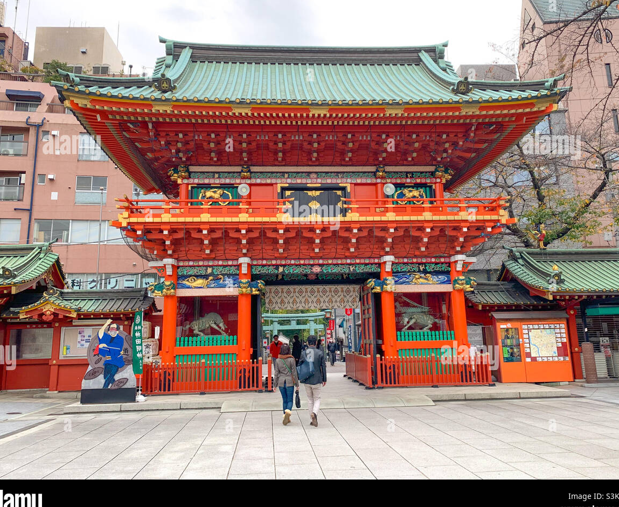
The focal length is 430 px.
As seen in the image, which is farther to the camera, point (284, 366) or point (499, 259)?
point (499, 259)

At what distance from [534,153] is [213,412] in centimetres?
2133

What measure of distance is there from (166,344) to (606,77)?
105 ft

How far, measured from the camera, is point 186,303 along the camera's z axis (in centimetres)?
1636

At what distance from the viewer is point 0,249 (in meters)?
17.9

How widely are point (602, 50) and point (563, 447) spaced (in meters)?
29.4

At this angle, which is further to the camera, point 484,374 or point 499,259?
point 499,259

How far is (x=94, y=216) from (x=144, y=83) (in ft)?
64.9

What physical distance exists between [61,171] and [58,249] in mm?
5875

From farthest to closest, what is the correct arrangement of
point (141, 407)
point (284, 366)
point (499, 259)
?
point (499, 259) → point (141, 407) → point (284, 366)

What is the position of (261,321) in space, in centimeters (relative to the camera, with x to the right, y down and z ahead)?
(-170, 238, 1522)

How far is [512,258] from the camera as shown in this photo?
17457mm

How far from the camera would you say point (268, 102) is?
41.8ft

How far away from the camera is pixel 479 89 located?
49.7ft

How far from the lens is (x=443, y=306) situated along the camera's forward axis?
1655 centimetres

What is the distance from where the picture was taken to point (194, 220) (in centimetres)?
1342

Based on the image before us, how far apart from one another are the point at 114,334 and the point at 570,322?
51.8 ft

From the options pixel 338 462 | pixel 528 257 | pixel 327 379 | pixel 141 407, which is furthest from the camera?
pixel 327 379

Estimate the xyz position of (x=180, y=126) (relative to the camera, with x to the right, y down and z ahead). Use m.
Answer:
(-4.15, -4.07, 13.79)

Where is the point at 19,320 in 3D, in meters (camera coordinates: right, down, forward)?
(-11.10, 2.54, 16.66)

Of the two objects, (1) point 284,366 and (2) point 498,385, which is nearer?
(1) point 284,366

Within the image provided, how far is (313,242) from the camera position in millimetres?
14565

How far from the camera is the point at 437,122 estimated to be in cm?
1366
